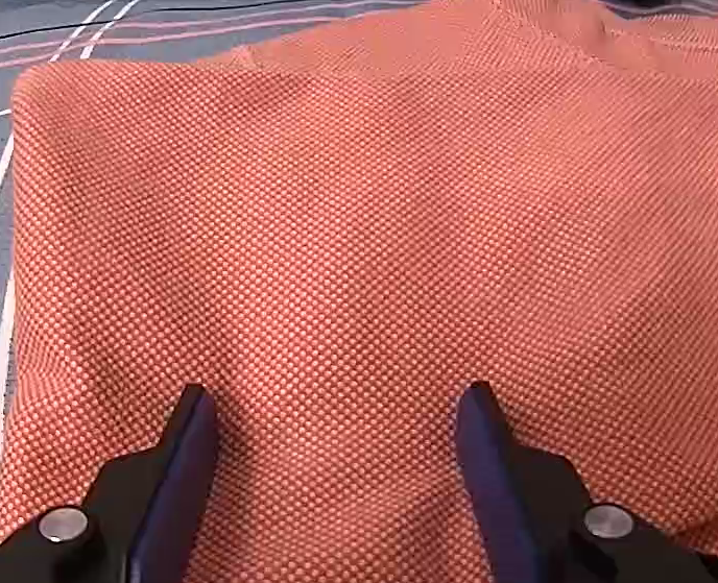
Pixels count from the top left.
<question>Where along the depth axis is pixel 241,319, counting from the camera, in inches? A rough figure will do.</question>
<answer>5</answer>
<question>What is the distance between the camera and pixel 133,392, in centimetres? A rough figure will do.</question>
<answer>11</answer>
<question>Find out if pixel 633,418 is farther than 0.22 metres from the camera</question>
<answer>No.</answer>
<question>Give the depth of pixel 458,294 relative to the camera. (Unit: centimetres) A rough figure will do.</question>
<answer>13</answer>
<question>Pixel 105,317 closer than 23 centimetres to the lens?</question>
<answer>Yes.</answer>
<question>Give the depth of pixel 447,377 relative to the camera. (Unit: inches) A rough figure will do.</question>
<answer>5</answer>
